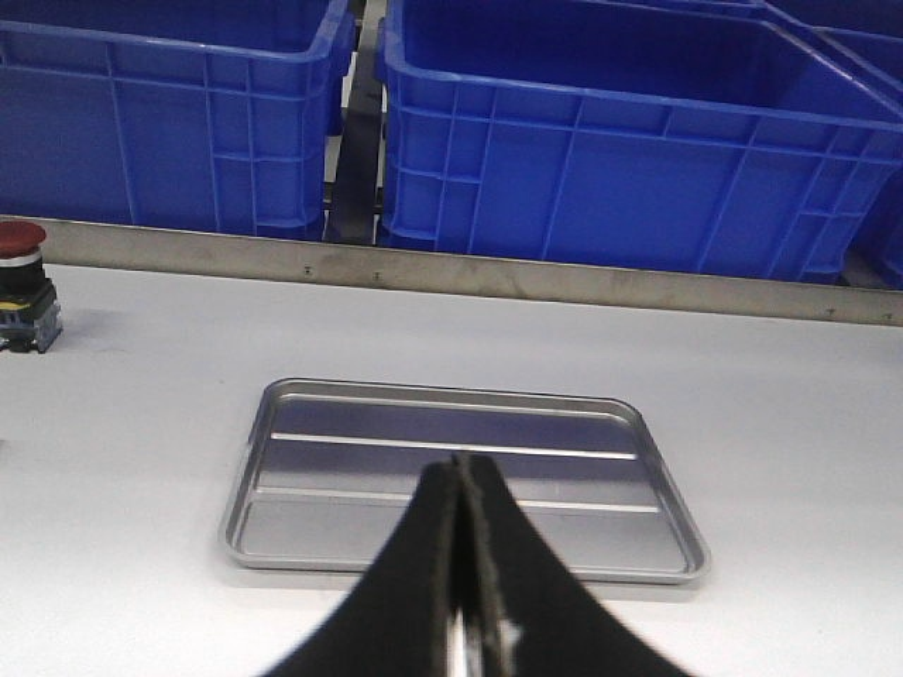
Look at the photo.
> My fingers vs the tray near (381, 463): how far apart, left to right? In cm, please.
4.1 cm left, roughly.
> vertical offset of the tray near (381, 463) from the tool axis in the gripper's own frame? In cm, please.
You'd move 13.9 cm down.
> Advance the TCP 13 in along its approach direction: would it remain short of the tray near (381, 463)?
No.
